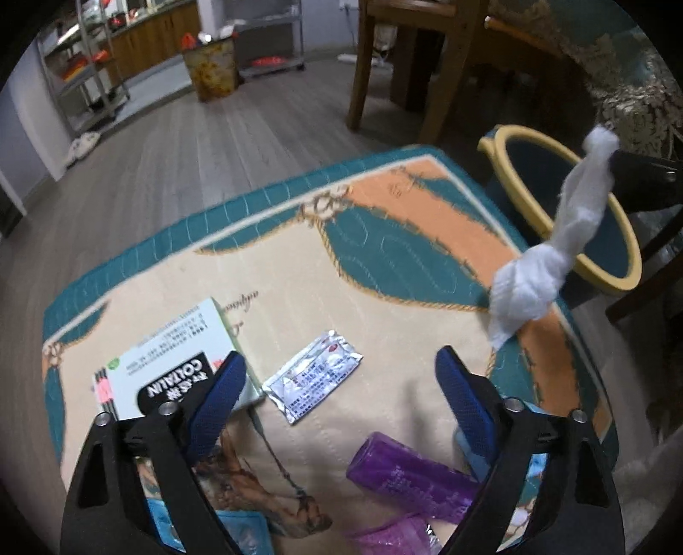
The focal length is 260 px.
The purple tube at (410, 474) has a depth from the camera of 10 cm.
In this photo, of the patterned mat at (384, 231) and the white crumpled tissue at (551, 248), the more distant one is the patterned mat.
Along the camera's viewing axis, the silver foil sachet at (314, 382) is 14 cm out.
The camera sees point (347, 60) at a depth of 105 cm.
The z-distance from the camera to point (295, 460) is 13 cm.
The depth gap between point (204, 441) and the farther point (275, 377) is 8 cm.
The direct distance between point (295, 460) and the purple tube at (410, 474) works out to 7 cm.
Between the patterned mat at (384, 231) and the white crumpled tissue at (551, 248), the distance is 12 cm.
